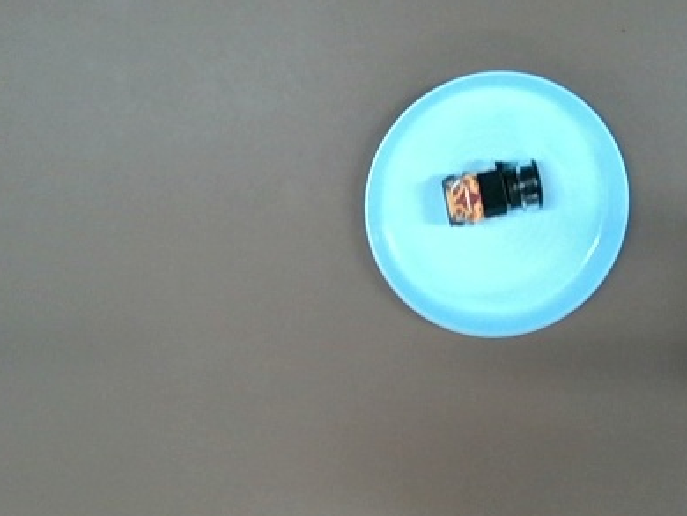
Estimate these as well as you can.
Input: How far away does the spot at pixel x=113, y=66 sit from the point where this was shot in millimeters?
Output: Approximately 518 millimetres
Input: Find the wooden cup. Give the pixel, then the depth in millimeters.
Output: I don't see a wooden cup.
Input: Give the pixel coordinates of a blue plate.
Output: x=423, y=256
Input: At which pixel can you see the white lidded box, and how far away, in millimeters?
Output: The camera can't see the white lidded box from here.
